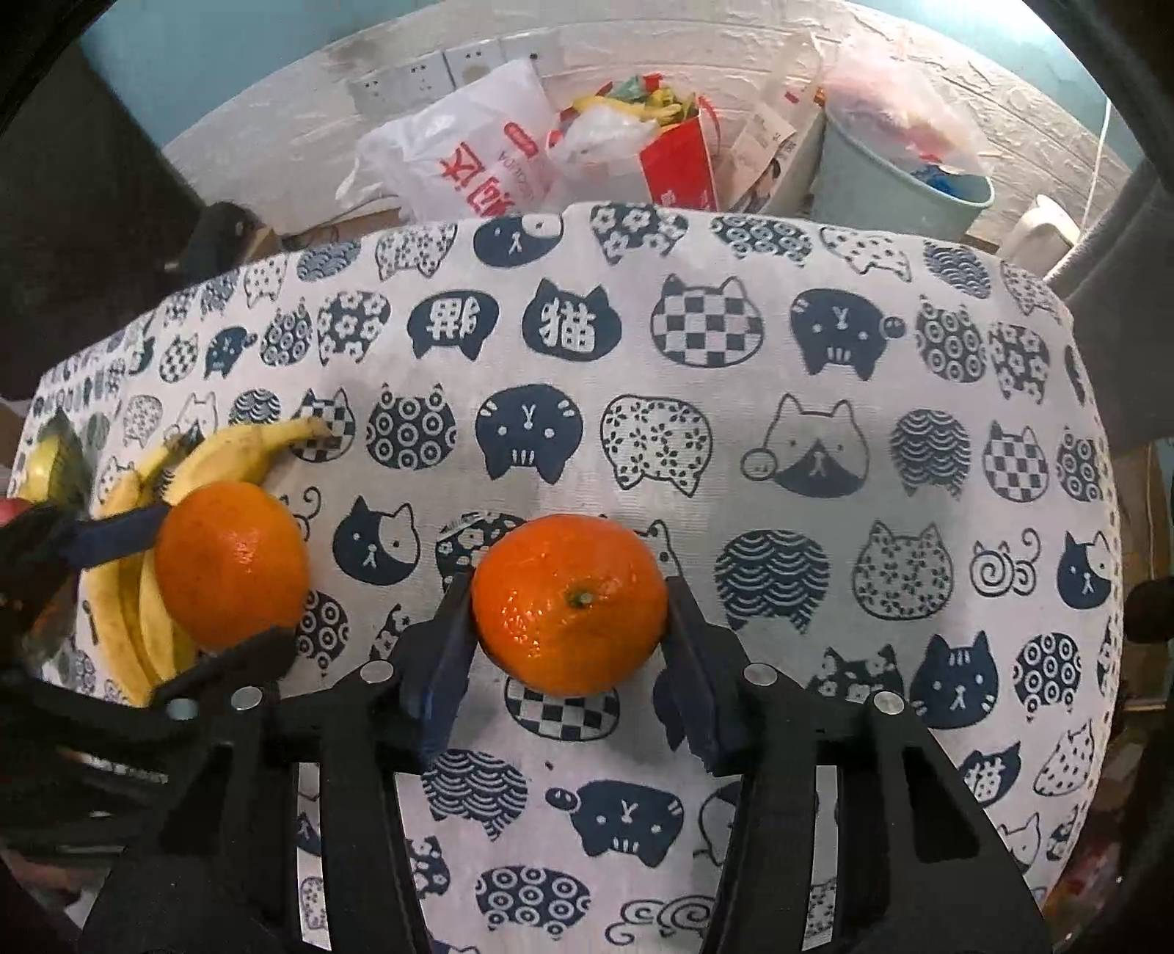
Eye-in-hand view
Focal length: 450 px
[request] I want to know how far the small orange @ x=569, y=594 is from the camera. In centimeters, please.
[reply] 9.1 cm
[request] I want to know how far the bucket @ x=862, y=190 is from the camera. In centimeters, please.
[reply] 35.7 cm
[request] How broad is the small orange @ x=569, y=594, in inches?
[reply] 1.8 in
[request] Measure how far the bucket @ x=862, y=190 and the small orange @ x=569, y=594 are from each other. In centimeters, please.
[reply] 55.4 cm
